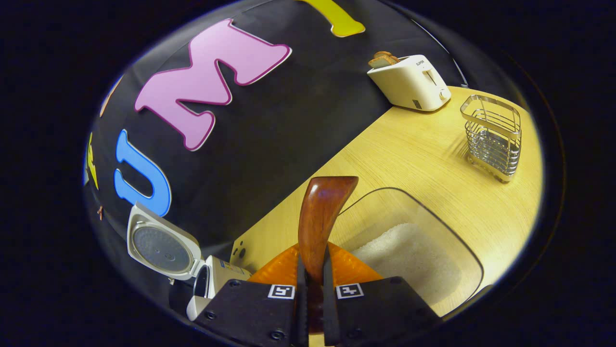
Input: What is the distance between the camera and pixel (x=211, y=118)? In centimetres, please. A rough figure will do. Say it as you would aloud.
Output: Twenty-seven centimetres
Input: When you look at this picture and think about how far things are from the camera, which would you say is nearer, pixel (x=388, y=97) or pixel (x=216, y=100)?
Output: Pixel (x=216, y=100)
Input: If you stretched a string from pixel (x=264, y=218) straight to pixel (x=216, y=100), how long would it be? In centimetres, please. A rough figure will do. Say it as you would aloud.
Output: Forty-eight centimetres
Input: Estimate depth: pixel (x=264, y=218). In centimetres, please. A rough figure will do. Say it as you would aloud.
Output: Fifty-five centimetres
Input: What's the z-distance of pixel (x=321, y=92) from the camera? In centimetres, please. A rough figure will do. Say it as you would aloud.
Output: Thirty-three centimetres
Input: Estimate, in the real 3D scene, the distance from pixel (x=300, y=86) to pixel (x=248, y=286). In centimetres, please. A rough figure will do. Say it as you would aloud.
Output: Forty centimetres
